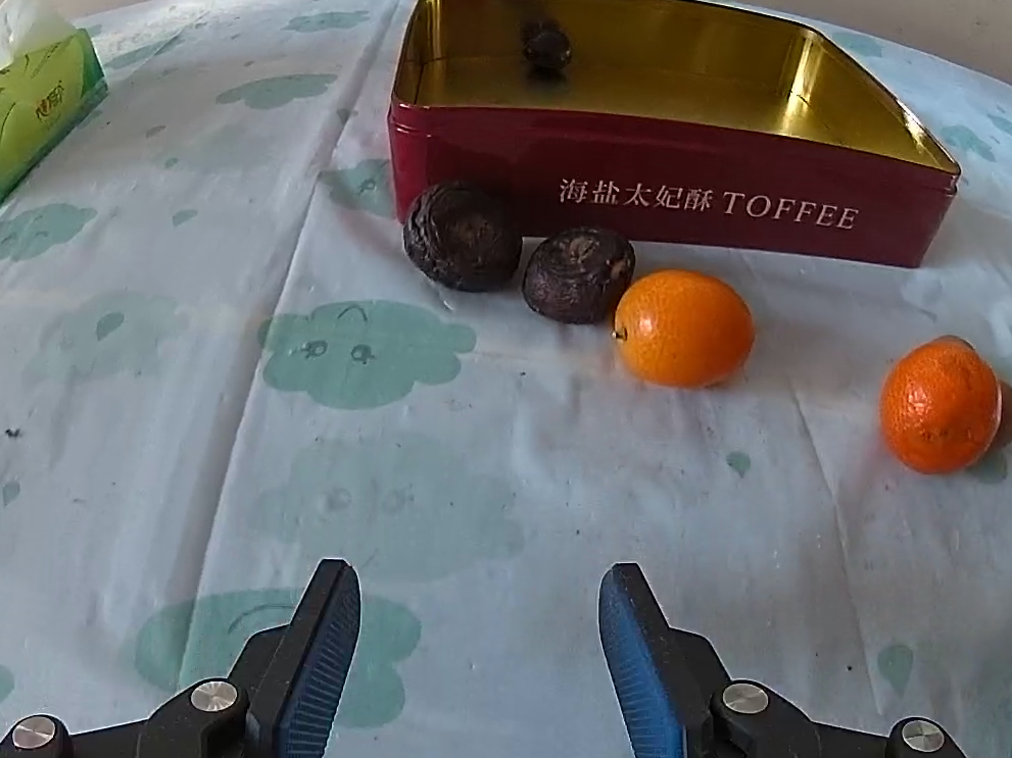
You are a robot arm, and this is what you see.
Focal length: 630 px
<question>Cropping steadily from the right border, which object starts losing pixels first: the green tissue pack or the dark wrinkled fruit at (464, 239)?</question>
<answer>The dark wrinkled fruit</answer>
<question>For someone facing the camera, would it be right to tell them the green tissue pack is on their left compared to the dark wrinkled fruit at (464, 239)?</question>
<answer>No</answer>
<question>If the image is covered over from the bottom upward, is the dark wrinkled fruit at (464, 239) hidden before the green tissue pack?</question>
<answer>Yes</answer>
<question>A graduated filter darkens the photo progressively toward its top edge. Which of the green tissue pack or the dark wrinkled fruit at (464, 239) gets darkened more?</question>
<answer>The green tissue pack</answer>
